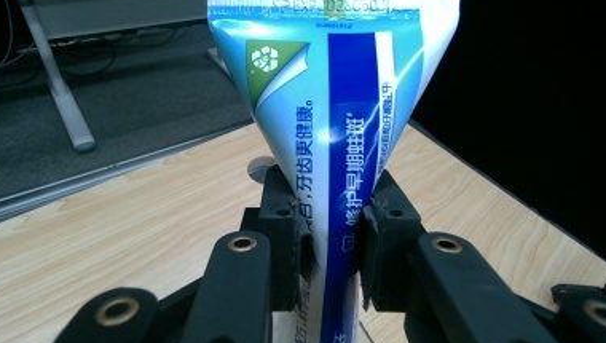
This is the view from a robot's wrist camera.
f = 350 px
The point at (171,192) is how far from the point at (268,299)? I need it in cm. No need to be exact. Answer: 36 centimetres.
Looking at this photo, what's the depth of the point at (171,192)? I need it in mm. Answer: 392 millimetres.
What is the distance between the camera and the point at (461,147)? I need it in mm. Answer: 667 millimetres.
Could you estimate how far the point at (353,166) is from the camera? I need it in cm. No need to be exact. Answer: 8 centimetres.
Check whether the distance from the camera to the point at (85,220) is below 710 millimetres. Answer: Yes.
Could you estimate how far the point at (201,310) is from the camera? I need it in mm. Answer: 54 millimetres.
